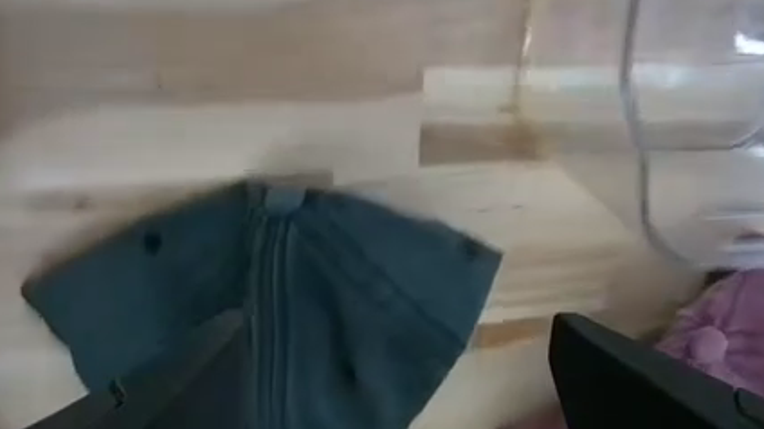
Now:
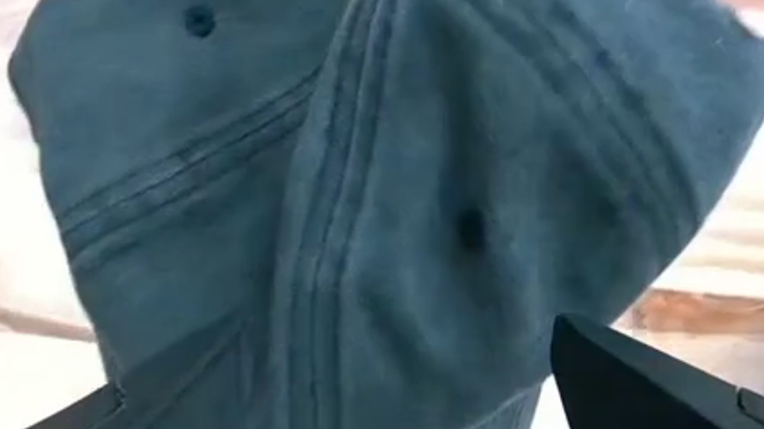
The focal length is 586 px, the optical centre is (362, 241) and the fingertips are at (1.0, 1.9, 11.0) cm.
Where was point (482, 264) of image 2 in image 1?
[359, 390]
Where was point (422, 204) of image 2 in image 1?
[322, 365]
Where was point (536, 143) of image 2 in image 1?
[378, 331]
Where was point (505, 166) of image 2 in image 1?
[362, 342]
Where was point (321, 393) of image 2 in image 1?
out of view
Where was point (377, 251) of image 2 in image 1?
[304, 397]
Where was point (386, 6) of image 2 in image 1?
[280, 254]
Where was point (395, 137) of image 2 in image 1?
[300, 330]
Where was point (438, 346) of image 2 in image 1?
out of view
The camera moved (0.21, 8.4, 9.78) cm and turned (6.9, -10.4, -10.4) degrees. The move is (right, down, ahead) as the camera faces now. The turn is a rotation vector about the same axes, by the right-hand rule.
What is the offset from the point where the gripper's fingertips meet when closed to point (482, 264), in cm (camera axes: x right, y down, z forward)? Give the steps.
Match in image 1: (359, 390)
Lens distortion: small
With the camera's turn undone = (359, 390) rotated by (-6.9, 10.4, 10.4) degrees = (433, 477)
Shift in y = 477 - 264 = 213 px
Pixels from centre = 477 - 241 = 236 px
Depth = (focal length * move down - pixels from centre * move ahead) / shift = (586 * 8.4 - 236 * 9.78) / 213 = (4922.4 - 2308.08) / 213 = 2614.32 / 213 = 12.3 cm
Right of the camera = (x - centre x) * depth / focal length = (482 - 362) * 12.3 / 586 = 2.5 cm
Down from the camera = (y - centre y) * depth / focal length = (264 - 241) * 12.3 / 586 = 0.5 cm
Offset = (right, down, depth) - fingertips = (2.5, 0.5, 12.3) - (1.0, 1.9, 11.0) = (1.5, -1.4, 1.3) cm
Would closing now pinch that exact spot? no
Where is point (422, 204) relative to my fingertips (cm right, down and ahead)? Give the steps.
Match in image 1: (322, 365)
Lens distortion: small
With the camera's turn undone = (322, 365) rotated by (-6.9, 10.4, 10.4) degrees = (400, 441)
Shift in y = 441 - 204 = 237 px
Pixels from centre = 441 - 241 = 200 px
Depth = (focal length * move down - pixels from centre * move ahead) / shift = (586 * 8.4 - 200 * 9.78) / 237 = (4922.4 - 1956) / 237 = 2966.4 / 237 = 12.5 cm
Right of the camera = (x - centre x) * depth / focal length = (422 - 362) * 12.5 / 586 = 1.3 cm
Down from the camera = (y - centre y) * depth / focal length = (204 - 241) * 12.5 / 586 = -0.8 cm
Offset = (right, down, depth) - fingertips = (1.3, -0.8, 12.5) - (1.0, 1.9, 11.0) = (0.3, -2.7, 1.5) cm
Would closing now pinch that exact spot? no
